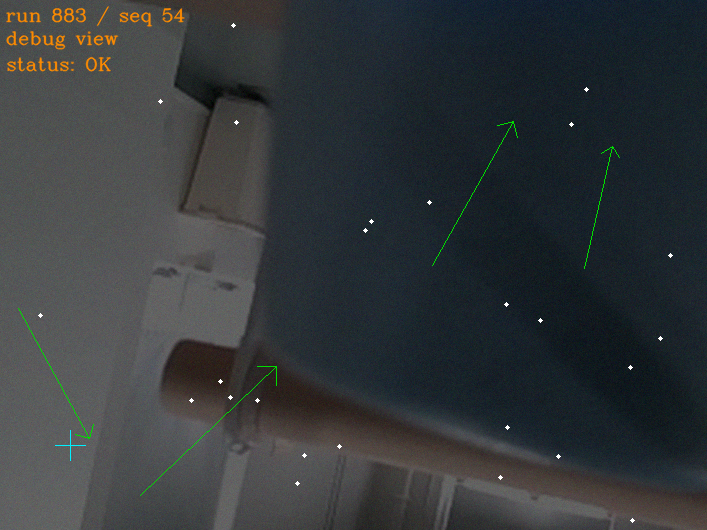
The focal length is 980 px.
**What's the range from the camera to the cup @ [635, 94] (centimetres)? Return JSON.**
{"answer_cm": 10.1}

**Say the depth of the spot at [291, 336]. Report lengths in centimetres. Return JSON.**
{"answer_cm": 12.5}

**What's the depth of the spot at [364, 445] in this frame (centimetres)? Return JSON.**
{"answer_cm": 15.6}

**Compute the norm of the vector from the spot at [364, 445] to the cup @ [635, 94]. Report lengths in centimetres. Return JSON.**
{"answer_cm": 7.7}

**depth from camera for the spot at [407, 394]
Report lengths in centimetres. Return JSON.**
{"answer_cm": 11.7}

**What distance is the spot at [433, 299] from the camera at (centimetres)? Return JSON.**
{"answer_cm": 11.2}

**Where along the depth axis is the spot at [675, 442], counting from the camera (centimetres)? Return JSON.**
{"answer_cm": 11.0}

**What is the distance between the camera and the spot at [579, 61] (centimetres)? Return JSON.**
{"answer_cm": 10.1}

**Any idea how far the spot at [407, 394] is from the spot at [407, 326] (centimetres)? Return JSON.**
{"answer_cm": 0.9}

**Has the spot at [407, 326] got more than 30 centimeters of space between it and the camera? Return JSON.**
{"answer": false}

